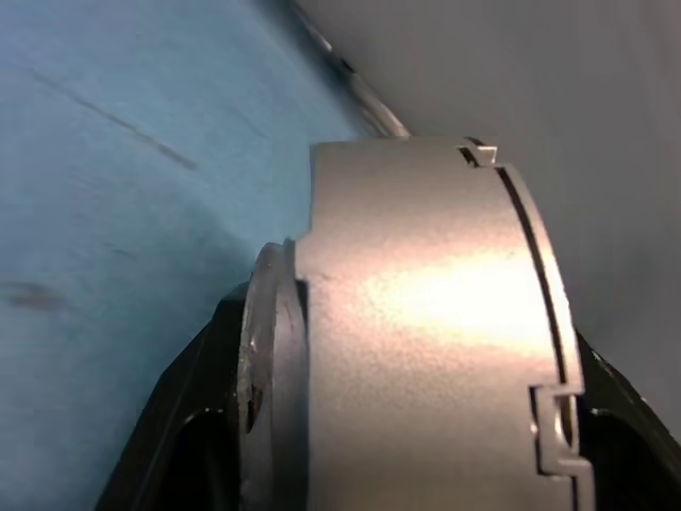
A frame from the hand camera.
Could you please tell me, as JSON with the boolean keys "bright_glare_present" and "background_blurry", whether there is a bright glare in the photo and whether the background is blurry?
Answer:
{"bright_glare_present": true, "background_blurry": true}
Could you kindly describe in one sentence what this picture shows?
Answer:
A shiny, curved silver metal part with a notched seam is seen up close between dark gripper fingers, with a scuffed blue surface and a plain grey area behind it.
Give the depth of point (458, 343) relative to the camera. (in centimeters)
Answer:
The camera is 6.0 centimeters from point (458, 343).
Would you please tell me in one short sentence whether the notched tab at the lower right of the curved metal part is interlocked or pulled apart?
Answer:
The notched tab is interlocked along the seam.
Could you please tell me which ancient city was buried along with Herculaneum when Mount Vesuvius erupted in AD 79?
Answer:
Pompeii
